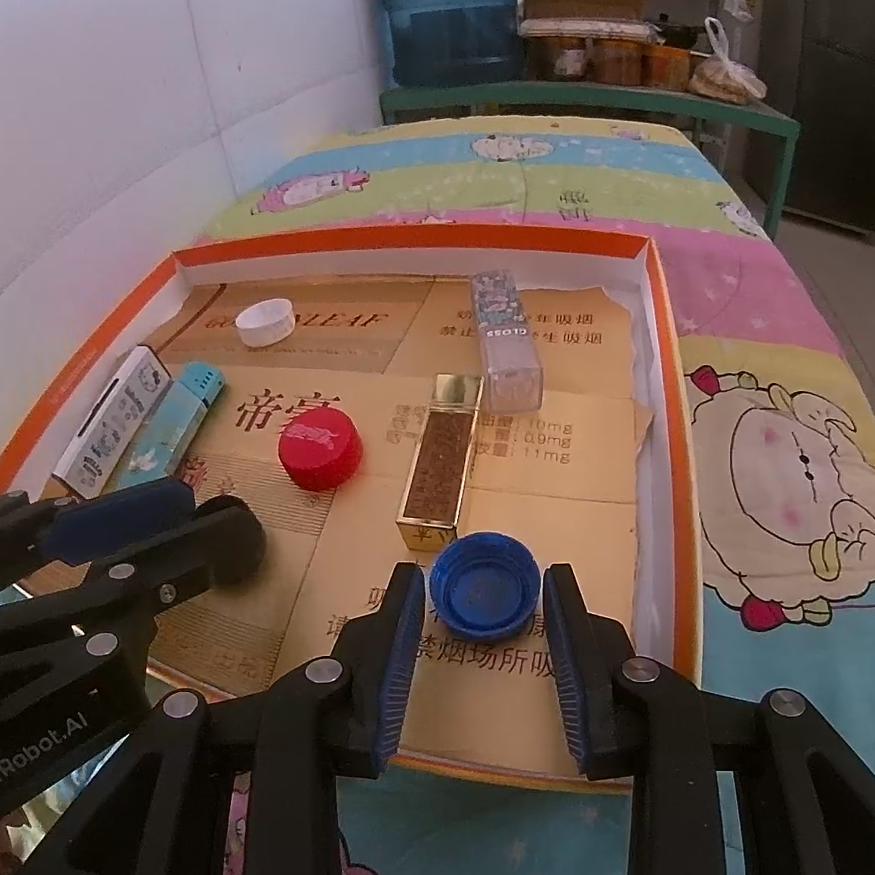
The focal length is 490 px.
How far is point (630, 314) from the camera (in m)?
0.22
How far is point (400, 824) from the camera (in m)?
0.10
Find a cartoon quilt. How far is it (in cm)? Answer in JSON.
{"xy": [817, 593], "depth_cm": 13.1}
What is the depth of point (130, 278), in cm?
31.5
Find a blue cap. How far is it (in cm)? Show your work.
Pixel: (485, 582)
Edge pixels: (485, 532), (485, 642)
Size in the image = 642 - 532 = 110 px
Real size ≈ 3.1 cm
Distance from the camera = focal length × real size / size in the image = 490 × 3.1 / 110 = 13.8 cm
